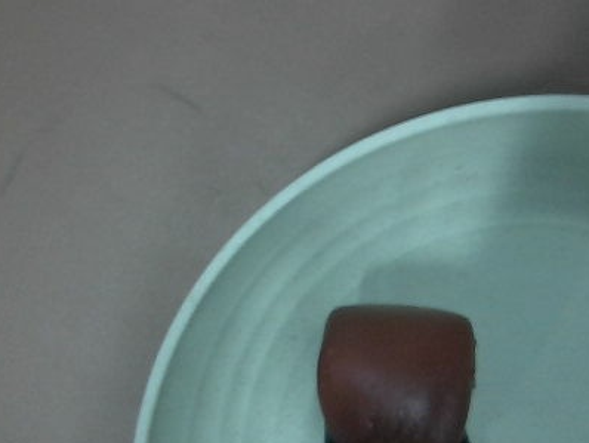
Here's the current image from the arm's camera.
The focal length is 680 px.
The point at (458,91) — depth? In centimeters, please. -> 17.3 centimeters
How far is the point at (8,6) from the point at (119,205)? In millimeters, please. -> 62 millimeters
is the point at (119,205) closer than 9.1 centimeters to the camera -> nope
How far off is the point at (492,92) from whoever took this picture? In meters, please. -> 0.171 meters
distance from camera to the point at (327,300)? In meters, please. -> 0.179 meters
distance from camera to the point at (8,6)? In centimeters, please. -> 19.2 centimeters
